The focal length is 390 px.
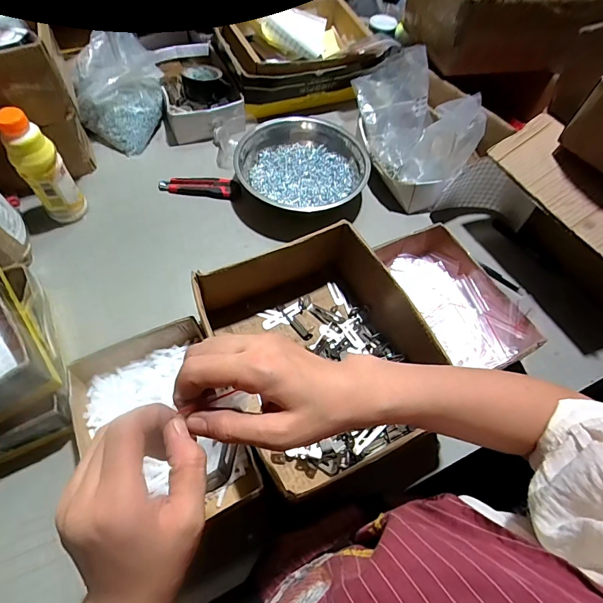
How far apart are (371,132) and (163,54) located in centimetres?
49.5

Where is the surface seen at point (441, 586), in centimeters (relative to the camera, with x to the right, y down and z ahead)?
(7.7, 15.6, 21.2)

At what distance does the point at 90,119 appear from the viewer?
775 mm

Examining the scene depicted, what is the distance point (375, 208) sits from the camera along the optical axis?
2.504 ft

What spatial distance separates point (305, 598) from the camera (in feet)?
0.880

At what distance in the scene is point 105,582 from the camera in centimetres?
22.6

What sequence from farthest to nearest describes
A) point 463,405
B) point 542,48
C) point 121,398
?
1. point 542,48
2. point 121,398
3. point 463,405

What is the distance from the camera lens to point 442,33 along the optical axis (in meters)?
0.728

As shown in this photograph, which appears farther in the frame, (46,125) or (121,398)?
(46,125)

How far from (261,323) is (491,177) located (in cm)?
50.5

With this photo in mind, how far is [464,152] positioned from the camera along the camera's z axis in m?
0.679

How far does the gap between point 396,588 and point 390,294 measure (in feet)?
1.245

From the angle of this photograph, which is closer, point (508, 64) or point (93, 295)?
point (93, 295)

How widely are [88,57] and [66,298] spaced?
0.478 metres

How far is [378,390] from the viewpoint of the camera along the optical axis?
281 millimetres

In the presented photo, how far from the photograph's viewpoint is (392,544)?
242mm

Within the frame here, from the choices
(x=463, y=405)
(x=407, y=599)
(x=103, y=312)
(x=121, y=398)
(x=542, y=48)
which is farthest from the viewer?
(x=542, y=48)

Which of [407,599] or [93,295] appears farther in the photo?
[93,295]

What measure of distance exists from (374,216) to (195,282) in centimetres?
40.4

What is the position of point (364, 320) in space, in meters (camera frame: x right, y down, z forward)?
(0.100, 0.031, 0.621)

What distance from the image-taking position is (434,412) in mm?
299

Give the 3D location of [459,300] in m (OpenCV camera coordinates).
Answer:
(0.258, -0.002, 0.629)

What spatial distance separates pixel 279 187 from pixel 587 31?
1.671 ft
